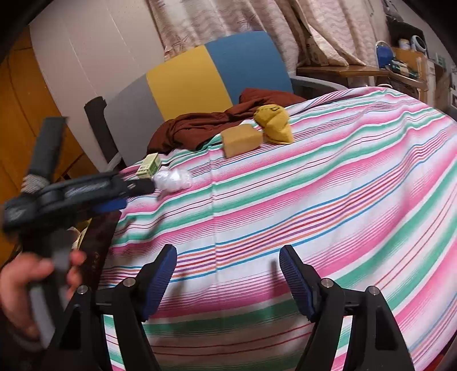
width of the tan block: 6.9 cm
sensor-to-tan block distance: 27.6 cm
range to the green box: 34.3 cm
